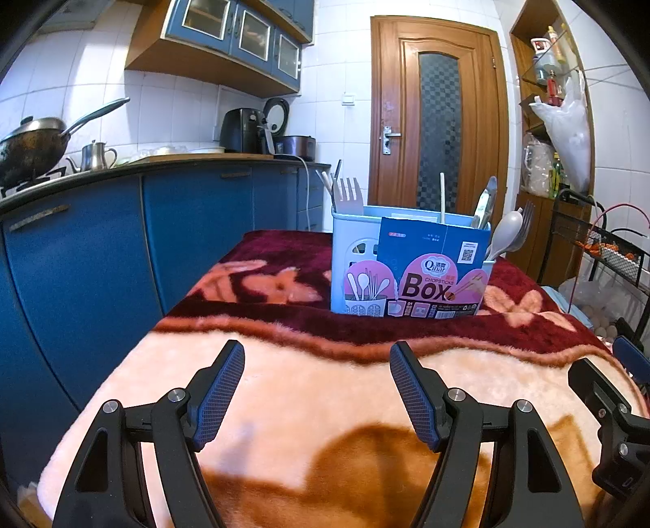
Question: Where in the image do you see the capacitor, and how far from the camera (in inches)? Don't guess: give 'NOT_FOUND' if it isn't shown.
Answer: NOT_FOUND

Question: Which of the two, the spot at pixel <106, 275> or the printed card, is further from the camera? Don't guess: give 'NOT_FOUND' if it isn't shown.
Answer: The spot at pixel <106, 275>.

Question: Which is nearest the camera out of the spot at pixel <352, 403> and the spot at pixel <275, 320>?
Answer: The spot at pixel <352, 403>.

